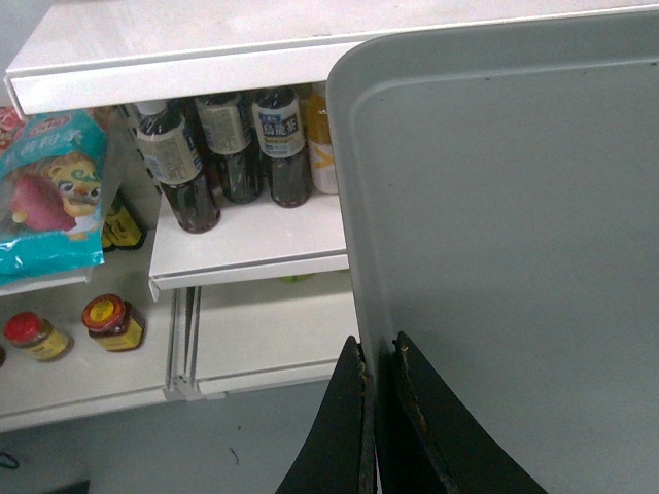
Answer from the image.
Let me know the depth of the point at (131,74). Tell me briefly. The depth of the point at (131,74) is 352 millimeters.
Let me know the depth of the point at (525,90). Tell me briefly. The depth of the point at (525,90) is 153 millimeters.
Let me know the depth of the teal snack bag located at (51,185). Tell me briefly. The depth of the teal snack bag located at (51,185) is 555 millimeters.
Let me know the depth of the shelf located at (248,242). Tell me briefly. The depth of the shelf located at (248,242) is 614 millimeters.
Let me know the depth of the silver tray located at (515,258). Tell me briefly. The depth of the silver tray located at (515,258) is 119 millimeters.
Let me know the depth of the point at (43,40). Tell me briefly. The depth of the point at (43,40) is 386 millimeters.
